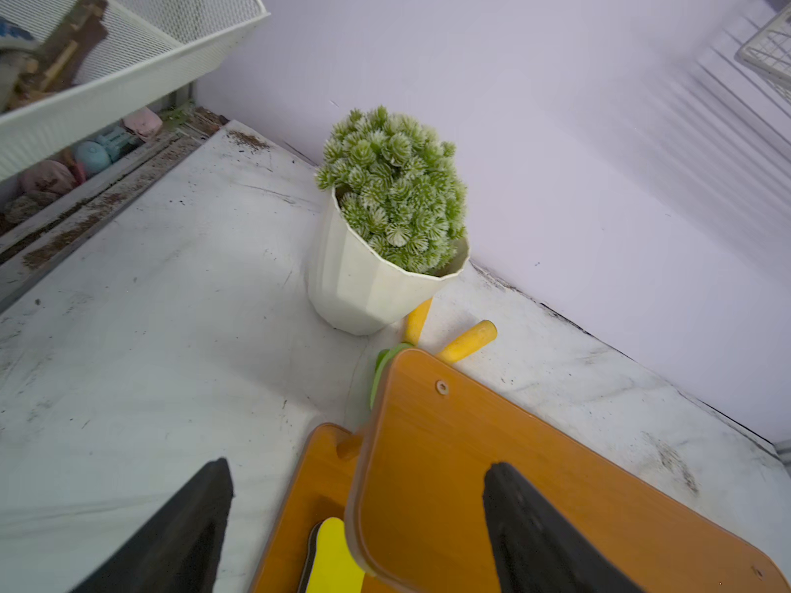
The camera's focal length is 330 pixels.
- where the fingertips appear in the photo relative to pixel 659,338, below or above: below
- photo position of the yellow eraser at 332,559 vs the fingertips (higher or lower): lower
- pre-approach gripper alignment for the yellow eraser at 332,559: left by 19 millimetres / down by 151 millimetres
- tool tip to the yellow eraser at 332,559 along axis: 56 millimetres
